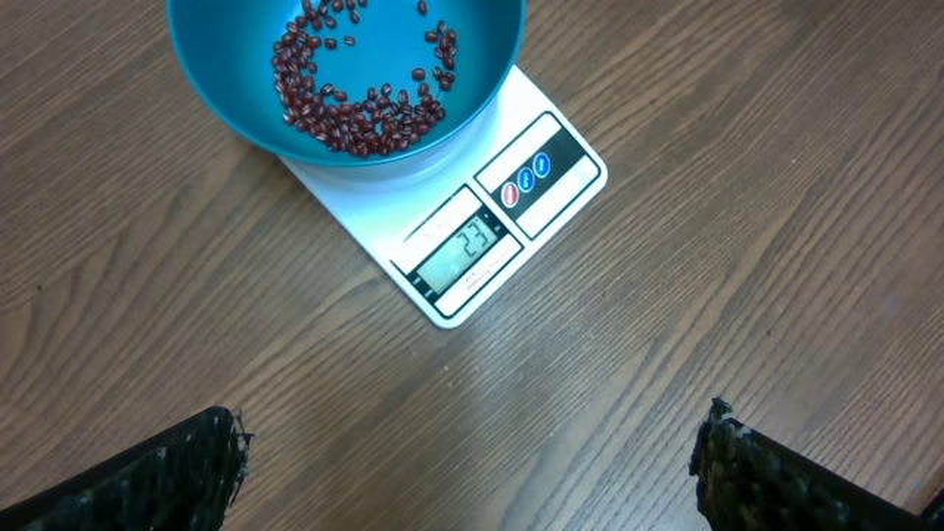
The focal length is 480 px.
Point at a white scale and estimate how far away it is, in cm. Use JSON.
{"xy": [450, 221], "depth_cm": 29.9}
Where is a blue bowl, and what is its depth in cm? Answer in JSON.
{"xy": [224, 31], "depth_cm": 25.1}
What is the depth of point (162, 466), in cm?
7.3
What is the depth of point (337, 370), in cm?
30.4
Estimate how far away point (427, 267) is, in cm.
29.6
